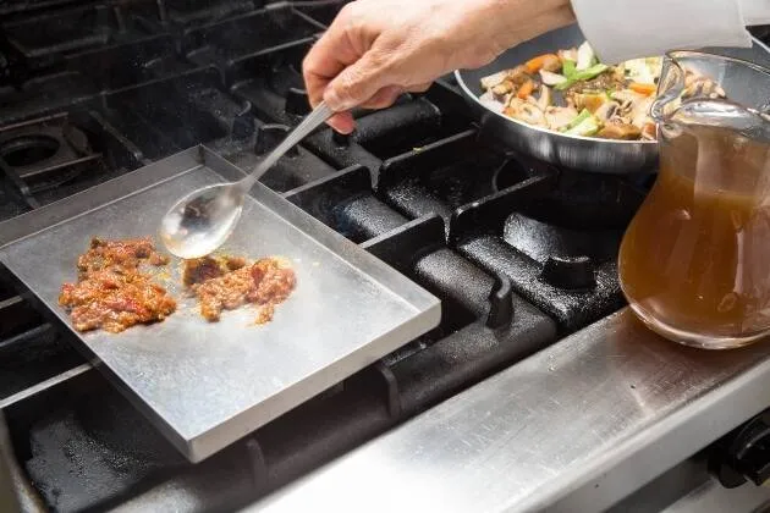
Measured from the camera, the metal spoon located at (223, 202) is 43 inches away.
